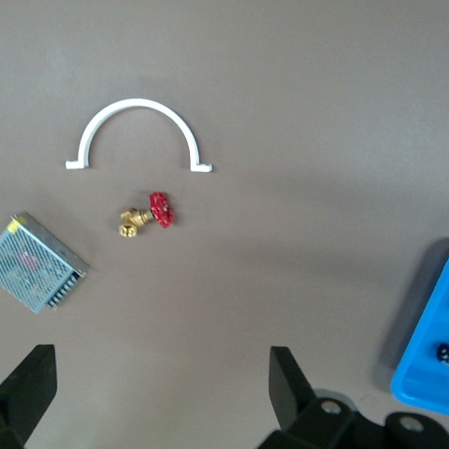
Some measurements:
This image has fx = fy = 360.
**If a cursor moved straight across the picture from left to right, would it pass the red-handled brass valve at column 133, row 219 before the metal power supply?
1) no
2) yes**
1)

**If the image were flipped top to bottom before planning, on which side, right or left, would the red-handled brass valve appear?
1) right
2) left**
2)

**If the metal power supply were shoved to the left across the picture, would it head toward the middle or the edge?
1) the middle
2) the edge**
2)

